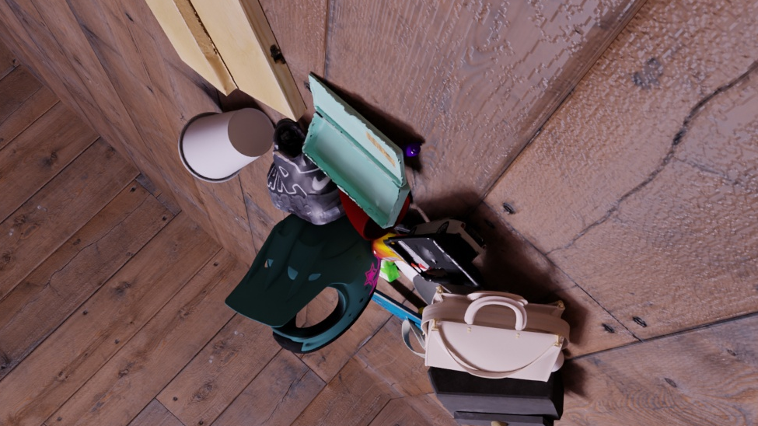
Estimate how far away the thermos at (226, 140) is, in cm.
126.6
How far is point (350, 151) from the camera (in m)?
0.896
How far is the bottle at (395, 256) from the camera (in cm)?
111.0
